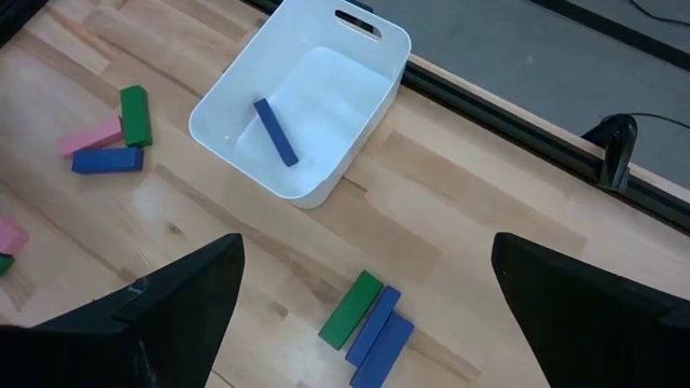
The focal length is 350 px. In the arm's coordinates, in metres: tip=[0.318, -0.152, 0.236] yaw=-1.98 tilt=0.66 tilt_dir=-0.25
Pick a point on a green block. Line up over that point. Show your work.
Green block: at (360, 296)
Going straight down, the gripper lands at: (384, 282)
Offset right in the picture ≈ -0.023 m
Offset up in the picture ≈ -0.013 m
Picture right, in the arm's axes = (cos(yaw), sin(yaw)) = (cos(-1.98), sin(-1.98)) = (-0.398, -0.917)
Picture up, in the arm's axes = (-sin(yaw), cos(yaw)) = (0.917, -0.398)
Move = offset right × picture right + offset up × picture up = -0.023 × (-0.398, -0.917) + (-0.013) × (0.917, -0.398) = (-0.003, 0.026) m
Goal = tip + move = (0.318, -0.152) + (-0.003, 0.026) = (0.315, -0.126) m
Length of the move = √((-0.003)² + 0.026²) = 0.026 m
Lined up before moving (within 0.02 m)? 0.026 ≥ 0.02, so no
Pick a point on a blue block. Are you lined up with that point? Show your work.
Blue block: at (358, 351)
Going straight down, the gripper lands at: (384, 282)
Offset right in the picture ≈ -0.025 m
Offset up in the picture ≈ -0.060 m
Picture right, in the arm's axes = (cos(yaw), sin(yaw)) = (cos(-1.98), sin(-1.98)) = (-0.398, -0.917)
Picture up, in the arm's axes = (-sin(yaw), cos(yaw)) = (0.917, -0.398)
Move = offset right × picture right + offset up × picture up = -0.025 × (-0.398, -0.917) + (-0.060) × (0.917, -0.398) = (-0.045, 0.047) m
Goal = tip + move = (0.318, -0.152) + (-0.045, 0.047) = (0.273, -0.105) m
Length of the move = √((-0.045)² + 0.047²) = 0.065 m
Lined up (within 0.02 m)? 0.065 ≥ 0.02, so no
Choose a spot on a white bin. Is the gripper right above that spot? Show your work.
White bin: at (315, 66)
Going straight down, the gripper lands at: (384, 282)
Offset right in the picture ≈ -0.072 m
Offset up in the picture ≈ 0.247 m
Picture right, in the arm's axes = (cos(yaw), sin(yaw)) = (cos(-1.98), sin(-1.98)) = (-0.398, -0.917)
Picture up, in the arm's axes = (-sin(yaw), cos(yaw)) = (0.917, -0.398)
Move = offset right × picture right + offset up × picture up = -0.072 × (-0.398, -0.917) + 0.247 × (0.917, -0.398) = (0.255, -0.032) m
Goal = tip + move = (0.318, -0.152) + (0.255, -0.032) = (0.573, -0.184) m
Length of the move = √(0.255² + (-0.032)²) = 0.257 m
Lined up (within 0.02 m)? 0.257 ≥ 0.02, so no
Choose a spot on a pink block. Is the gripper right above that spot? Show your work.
Pink block: at (104, 135)
Going straight down, the gripper lands at: (384, 282)
Offset right in the picture ≈ -0.313 m
Offset up in the picture ≈ 0.163 m
Picture right, in the arm's axes = (cos(yaw), sin(yaw)) = (cos(-1.98), sin(-1.98)) = (-0.398, -0.917)
Picture up, in the arm's axes = (-sin(yaw), cos(yaw)) = (0.917, -0.398)
Move = offset right × picture right + offset up × picture up = -0.313 × (-0.398, -0.917) + 0.163 × (0.917, -0.398) = (0.274, 0.222) m
Goal = tip + move = (0.318, -0.152) + (0.274, 0.222) = (0.592, 0.070) m
Length of the move = √(0.274² + 0.222²) = 0.353 m
Lined up (within 0.02 m)? 0.353 ≥ 0.02, so no
